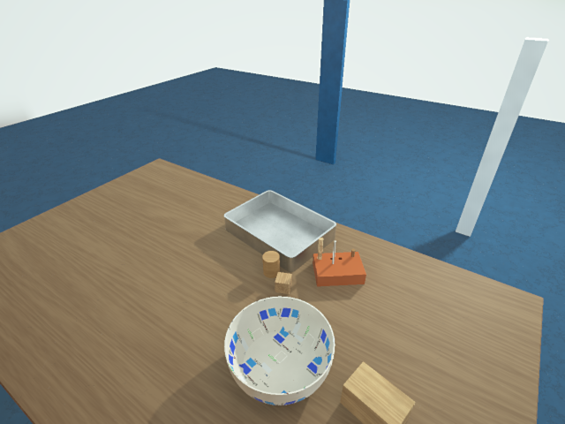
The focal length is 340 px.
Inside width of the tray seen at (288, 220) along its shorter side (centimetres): 15 centimeters
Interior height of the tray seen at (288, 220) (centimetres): 4 centimeters
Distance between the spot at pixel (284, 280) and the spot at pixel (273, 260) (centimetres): 5 centimeters
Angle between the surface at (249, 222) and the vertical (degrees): 90 deg
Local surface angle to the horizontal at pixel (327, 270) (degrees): 0 deg
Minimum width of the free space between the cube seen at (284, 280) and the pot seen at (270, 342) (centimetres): 7 centimeters
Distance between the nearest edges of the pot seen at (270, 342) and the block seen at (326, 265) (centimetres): 10 centimeters
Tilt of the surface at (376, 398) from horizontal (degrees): 0 deg
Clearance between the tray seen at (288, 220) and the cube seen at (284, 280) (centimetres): 3 centimeters
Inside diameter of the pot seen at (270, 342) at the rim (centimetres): 16 centimeters
